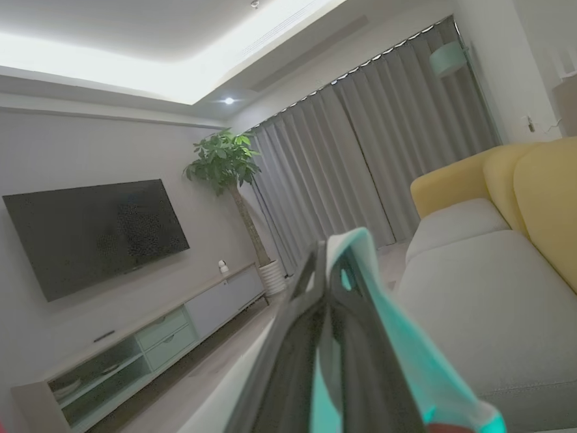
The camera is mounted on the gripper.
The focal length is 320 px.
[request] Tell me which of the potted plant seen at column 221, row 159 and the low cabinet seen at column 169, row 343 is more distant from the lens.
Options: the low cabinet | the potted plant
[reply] the potted plant
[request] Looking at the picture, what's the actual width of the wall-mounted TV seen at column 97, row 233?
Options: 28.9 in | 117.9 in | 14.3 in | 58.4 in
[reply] 28.9 in
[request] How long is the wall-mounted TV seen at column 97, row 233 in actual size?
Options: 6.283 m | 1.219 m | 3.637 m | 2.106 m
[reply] 1.219 m
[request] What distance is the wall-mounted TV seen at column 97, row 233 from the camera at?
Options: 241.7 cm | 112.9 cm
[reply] 241.7 cm
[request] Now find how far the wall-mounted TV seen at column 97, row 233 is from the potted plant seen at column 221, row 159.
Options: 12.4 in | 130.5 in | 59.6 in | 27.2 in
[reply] 59.6 in
